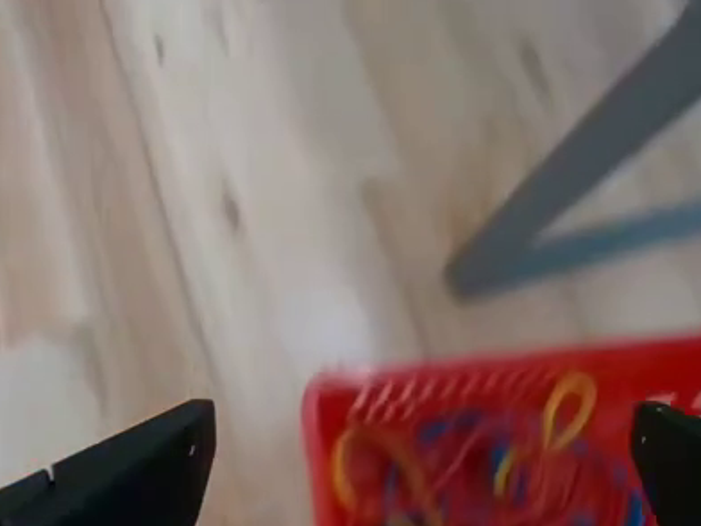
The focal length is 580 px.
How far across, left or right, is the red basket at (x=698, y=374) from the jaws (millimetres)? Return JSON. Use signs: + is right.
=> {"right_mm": 103}
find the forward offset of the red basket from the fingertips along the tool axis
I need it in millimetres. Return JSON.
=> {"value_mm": 88}
